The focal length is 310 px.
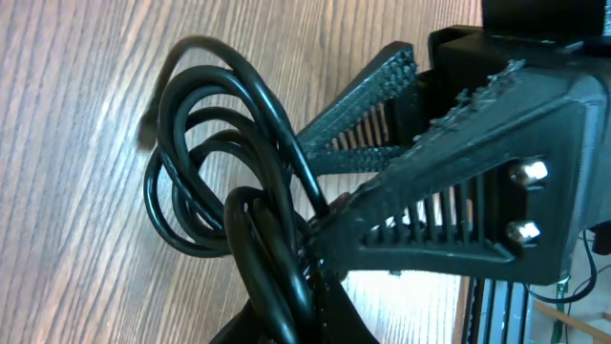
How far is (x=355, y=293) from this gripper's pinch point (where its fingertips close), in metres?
0.214

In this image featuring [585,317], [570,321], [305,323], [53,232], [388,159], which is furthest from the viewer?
[585,317]

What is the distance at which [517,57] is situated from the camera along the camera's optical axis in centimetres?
9.2

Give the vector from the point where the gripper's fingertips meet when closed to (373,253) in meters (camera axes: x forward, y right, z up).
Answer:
(0.004, 0.023, 0.008)

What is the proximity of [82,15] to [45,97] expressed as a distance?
0.074 meters

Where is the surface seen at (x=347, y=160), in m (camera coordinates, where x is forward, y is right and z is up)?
(0.158, 0.021, 0.006)

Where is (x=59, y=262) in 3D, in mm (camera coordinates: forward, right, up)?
(236, -189, -69)

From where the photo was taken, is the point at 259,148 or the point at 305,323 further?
the point at 259,148

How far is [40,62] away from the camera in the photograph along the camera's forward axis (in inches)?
9.56

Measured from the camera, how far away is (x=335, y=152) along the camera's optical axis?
0.509ft

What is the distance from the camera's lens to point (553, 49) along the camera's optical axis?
0.092 meters

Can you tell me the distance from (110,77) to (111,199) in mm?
100

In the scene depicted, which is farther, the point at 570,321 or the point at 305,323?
the point at 570,321

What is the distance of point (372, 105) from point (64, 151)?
9.51 inches

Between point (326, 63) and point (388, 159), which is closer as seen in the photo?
point (388, 159)

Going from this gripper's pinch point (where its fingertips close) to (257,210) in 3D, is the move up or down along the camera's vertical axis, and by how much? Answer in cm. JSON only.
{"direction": "up", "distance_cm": 2.4}

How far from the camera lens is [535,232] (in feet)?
0.294

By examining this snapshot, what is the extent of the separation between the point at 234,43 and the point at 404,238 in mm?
246

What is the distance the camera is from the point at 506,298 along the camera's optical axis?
305 millimetres

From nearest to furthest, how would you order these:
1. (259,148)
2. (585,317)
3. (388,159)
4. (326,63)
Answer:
(259,148)
(388,159)
(326,63)
(585,317)

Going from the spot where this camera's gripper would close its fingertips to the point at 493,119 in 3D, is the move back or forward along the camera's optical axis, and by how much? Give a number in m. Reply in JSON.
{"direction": "back", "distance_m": 0.019}

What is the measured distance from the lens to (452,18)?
0.336m

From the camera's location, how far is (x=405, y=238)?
0.329ft

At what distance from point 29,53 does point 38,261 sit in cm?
16.1

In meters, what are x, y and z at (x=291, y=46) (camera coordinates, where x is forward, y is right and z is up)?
(0.291, -0.014, 0.118)

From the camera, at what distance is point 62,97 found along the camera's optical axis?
24.4 cm
